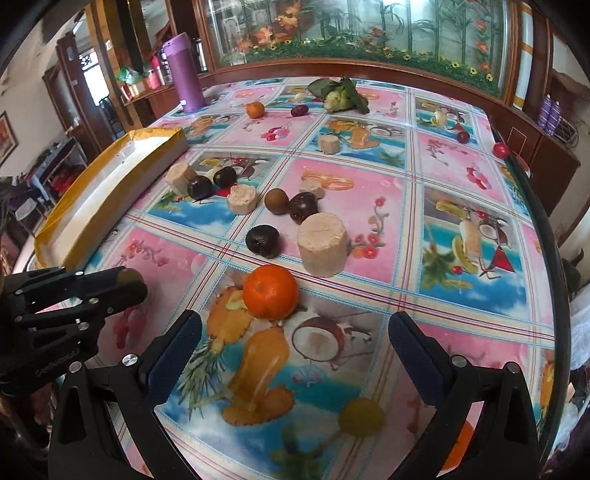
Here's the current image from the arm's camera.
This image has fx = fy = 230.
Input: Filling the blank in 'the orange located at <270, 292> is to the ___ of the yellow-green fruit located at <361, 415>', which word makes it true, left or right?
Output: left
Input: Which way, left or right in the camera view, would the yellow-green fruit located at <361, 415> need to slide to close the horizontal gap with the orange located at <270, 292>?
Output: left
